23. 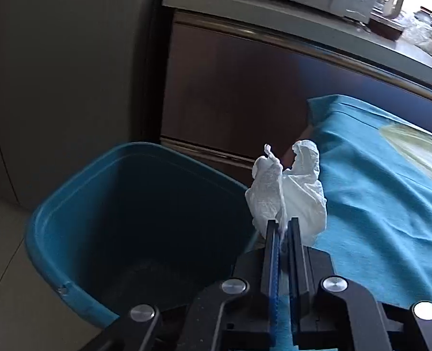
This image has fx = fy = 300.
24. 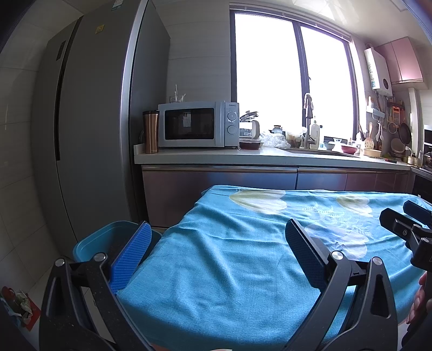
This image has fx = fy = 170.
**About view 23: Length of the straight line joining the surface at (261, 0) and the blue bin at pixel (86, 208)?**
57 cm

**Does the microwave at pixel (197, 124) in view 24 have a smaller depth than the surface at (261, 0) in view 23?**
No

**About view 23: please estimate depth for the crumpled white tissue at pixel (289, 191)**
13 cm

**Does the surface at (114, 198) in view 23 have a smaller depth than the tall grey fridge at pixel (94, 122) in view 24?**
Yes

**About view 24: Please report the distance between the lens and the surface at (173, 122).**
85 cm

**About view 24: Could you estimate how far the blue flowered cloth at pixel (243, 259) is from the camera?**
22 cm

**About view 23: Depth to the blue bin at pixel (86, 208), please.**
31 cm

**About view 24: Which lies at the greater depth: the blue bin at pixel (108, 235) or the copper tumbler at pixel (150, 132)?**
The copper tumbler

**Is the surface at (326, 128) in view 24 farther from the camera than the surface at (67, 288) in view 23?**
Yes

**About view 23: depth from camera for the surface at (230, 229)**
34 cm

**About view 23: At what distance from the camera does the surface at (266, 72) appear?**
60 cm

